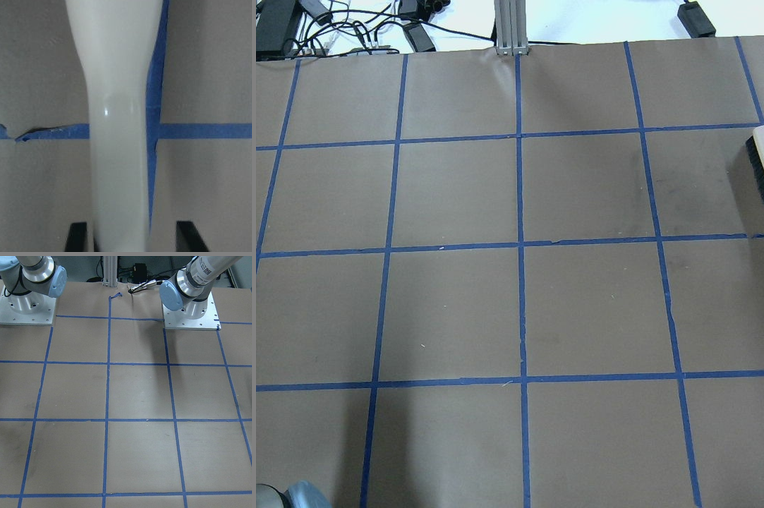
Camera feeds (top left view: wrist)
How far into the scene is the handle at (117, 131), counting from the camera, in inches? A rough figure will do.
5 in.
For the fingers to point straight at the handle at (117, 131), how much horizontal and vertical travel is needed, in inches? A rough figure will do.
Left: 0 in, up: 2 in.
